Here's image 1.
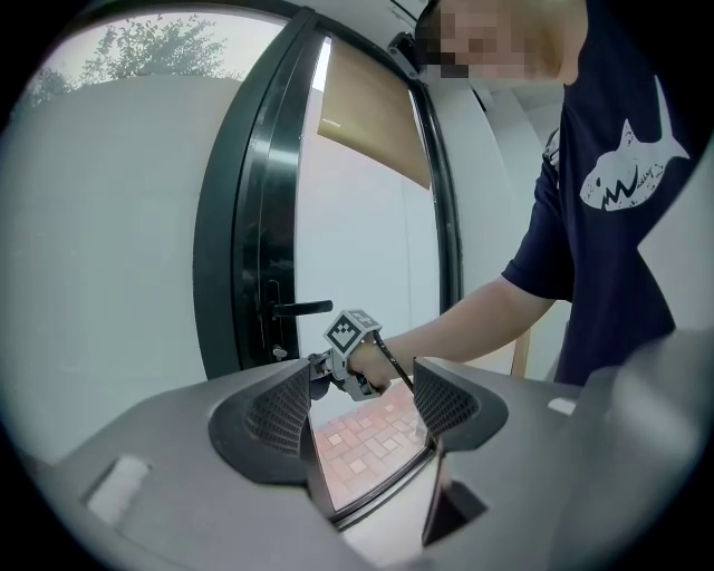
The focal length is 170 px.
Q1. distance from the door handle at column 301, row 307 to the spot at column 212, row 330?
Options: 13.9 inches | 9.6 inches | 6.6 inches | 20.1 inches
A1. 6.6 inches

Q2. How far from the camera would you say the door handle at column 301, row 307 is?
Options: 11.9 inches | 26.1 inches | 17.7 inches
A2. 11.9 inches

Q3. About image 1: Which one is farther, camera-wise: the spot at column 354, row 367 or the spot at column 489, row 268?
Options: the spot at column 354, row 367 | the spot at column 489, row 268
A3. the spot at column 489, row 268

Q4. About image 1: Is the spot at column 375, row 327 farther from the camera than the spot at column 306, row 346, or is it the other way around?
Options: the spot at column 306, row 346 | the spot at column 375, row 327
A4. the spot at column 306, row 346

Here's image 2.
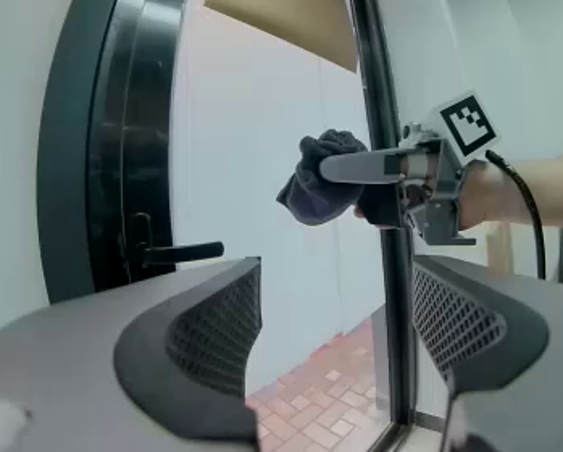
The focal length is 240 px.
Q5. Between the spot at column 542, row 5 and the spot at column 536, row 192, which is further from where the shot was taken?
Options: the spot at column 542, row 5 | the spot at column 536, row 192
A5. the spot at column 542, row 5

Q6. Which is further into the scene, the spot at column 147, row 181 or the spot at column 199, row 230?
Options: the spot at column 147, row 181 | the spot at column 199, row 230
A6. the spot at column 199, row 230

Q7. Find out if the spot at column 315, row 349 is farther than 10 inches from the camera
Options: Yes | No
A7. Yes

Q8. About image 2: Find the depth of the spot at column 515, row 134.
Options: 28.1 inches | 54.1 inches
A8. 28.1 inches

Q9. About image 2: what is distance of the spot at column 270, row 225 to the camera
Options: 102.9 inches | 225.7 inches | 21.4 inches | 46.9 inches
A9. 21.4 inches

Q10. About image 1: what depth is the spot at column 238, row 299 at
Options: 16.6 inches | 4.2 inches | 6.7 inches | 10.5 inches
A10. 10.5 inches

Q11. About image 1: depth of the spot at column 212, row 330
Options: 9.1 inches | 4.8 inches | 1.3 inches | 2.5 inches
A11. 9.1 inches

